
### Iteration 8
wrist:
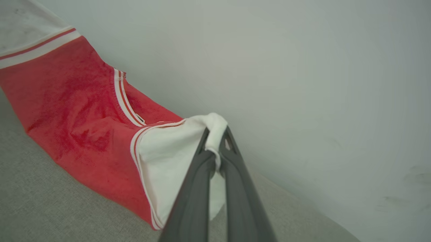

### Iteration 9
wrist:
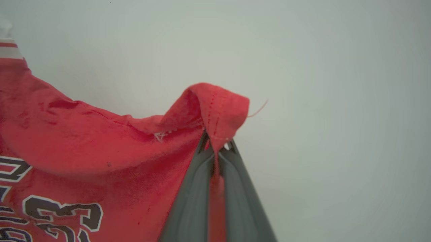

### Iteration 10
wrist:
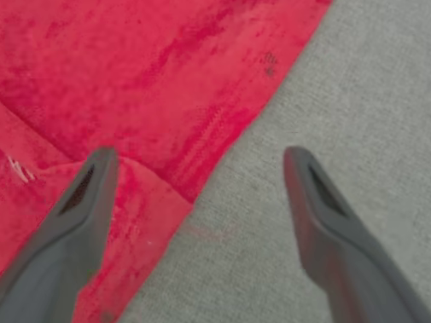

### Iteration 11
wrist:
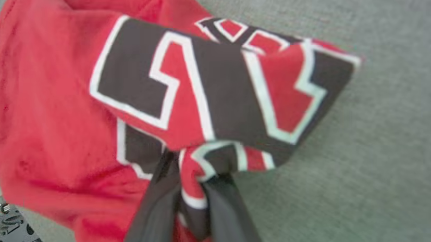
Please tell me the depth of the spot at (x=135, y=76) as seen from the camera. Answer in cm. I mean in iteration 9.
37.2cm.

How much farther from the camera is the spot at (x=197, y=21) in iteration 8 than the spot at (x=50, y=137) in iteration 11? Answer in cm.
24.9cm.

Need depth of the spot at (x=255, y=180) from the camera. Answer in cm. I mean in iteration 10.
20.6cm.

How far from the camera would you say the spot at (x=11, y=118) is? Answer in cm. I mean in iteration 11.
13.7cm.

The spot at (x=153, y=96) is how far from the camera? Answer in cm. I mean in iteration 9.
36.9cm.

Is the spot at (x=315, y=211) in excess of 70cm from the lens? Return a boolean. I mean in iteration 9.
False

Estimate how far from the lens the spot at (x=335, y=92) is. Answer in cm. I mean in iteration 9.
31.5cm.

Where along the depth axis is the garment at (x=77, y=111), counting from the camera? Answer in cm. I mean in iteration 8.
26.8cm.

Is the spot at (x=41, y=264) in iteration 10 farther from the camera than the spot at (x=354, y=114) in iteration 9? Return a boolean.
False

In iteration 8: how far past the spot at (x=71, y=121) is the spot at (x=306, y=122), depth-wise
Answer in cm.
11.6cm.

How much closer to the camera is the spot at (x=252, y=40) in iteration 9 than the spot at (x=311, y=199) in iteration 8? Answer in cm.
14.6cm.

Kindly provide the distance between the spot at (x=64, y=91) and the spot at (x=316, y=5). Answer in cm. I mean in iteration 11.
12.7cm.

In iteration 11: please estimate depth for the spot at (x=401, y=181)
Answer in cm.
10.6cm.

